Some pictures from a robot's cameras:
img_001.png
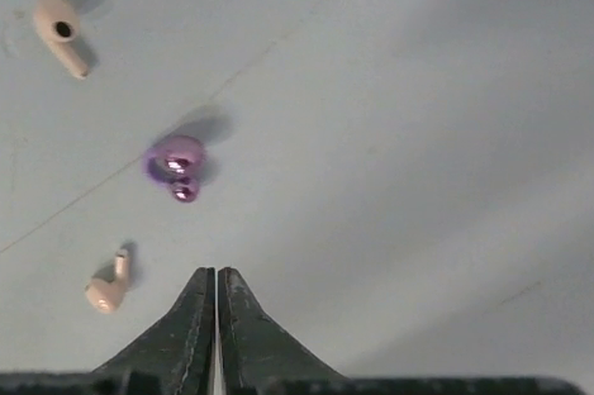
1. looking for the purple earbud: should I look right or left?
left
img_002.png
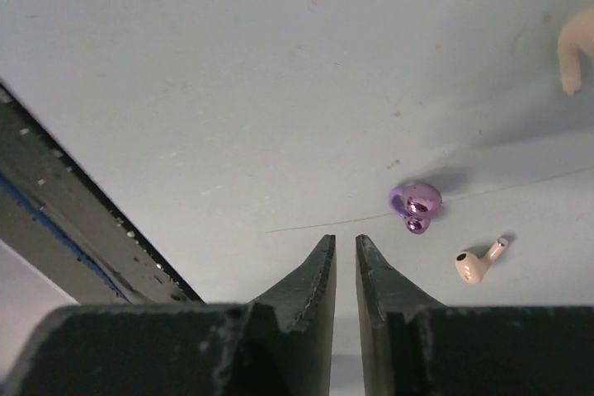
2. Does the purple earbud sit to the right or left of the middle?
right
